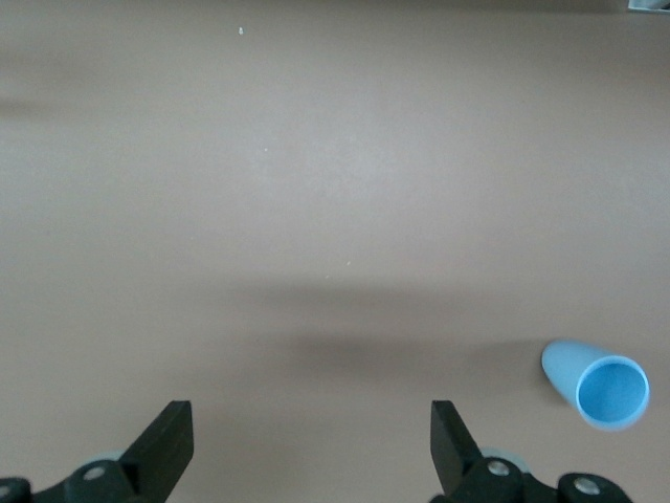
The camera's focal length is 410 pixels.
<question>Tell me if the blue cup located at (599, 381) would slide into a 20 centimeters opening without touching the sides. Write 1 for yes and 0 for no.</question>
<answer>1</answer>
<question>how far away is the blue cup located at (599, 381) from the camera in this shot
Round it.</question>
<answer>I'd estimate 52 centimeters.</answer>
